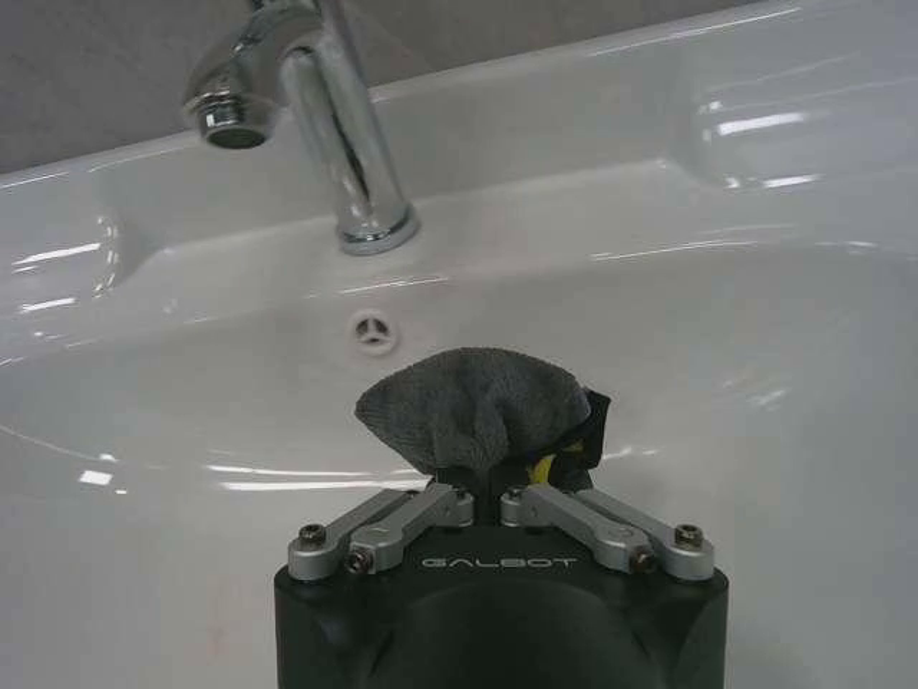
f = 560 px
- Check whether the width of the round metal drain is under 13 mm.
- no
